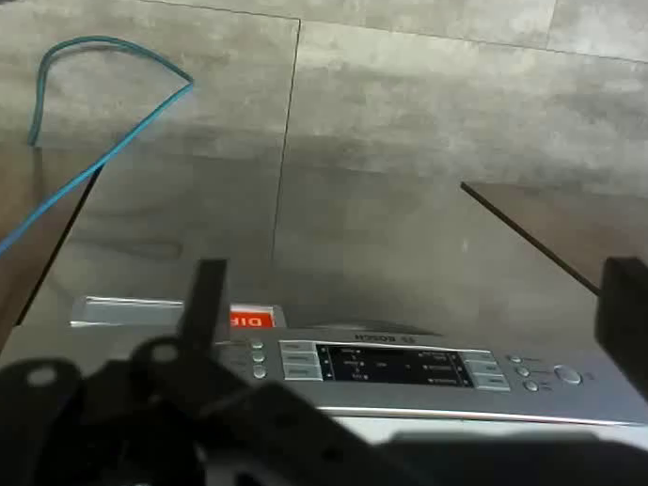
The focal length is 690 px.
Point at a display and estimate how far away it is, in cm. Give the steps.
Pixel: (352, 362)
Endpoints: (320, 361), (465, 368)
Apparent size = √((465 - 320)² + (368 - 361)²) = 145 px
Real size ≈ 11.9 cm
Depth = focal length · real size / apparent size = 690 · 11.9 / 145 = 56.6 cm
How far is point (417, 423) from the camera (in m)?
0.485
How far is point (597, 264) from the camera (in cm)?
89.8
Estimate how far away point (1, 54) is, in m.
1.166
